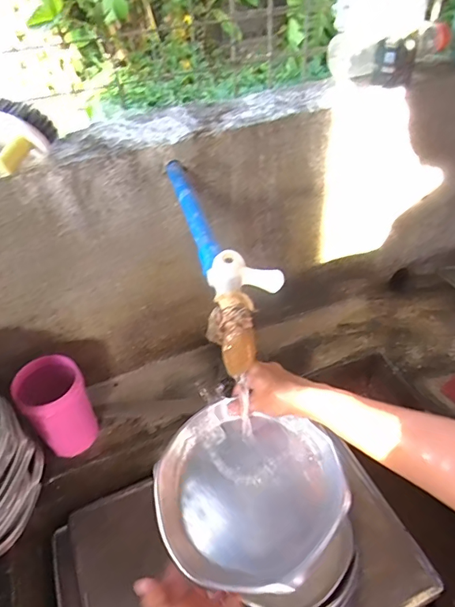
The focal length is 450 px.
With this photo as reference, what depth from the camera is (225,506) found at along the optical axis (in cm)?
49.4

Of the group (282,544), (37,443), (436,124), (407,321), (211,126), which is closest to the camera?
(282,544)

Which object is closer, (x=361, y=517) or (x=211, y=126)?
(x=211, y=126)

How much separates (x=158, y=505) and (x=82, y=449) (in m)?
0.242

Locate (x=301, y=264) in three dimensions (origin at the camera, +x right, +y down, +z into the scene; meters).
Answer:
(0.130, -0.067, 0.781)

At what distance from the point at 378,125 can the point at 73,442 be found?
66.8 centimetres

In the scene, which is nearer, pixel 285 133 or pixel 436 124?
pixel 285 133

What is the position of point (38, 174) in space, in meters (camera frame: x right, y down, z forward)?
(-0.212, -0.145, 0.513)

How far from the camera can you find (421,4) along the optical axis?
554mm

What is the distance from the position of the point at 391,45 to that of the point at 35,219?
0.506m

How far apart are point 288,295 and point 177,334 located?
0.210 m

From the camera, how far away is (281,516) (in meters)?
0.475

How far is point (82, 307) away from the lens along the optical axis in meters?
0.653

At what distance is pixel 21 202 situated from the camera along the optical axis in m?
0.526

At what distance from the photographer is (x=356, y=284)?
0.858 metres

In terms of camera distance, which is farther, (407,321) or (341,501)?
(407,321)

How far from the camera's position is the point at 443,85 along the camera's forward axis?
69.0cm

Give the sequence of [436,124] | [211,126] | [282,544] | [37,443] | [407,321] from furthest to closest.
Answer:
[407,321] → [436,124] → [37,443] → [211,126] → [282,544]

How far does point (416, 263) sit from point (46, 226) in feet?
2.213

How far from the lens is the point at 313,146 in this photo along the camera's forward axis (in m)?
0.627

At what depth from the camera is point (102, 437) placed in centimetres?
70.1

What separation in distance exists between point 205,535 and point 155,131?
0.475 m

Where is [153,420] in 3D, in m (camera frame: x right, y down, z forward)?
(-0.117, 0.185, 0.713)
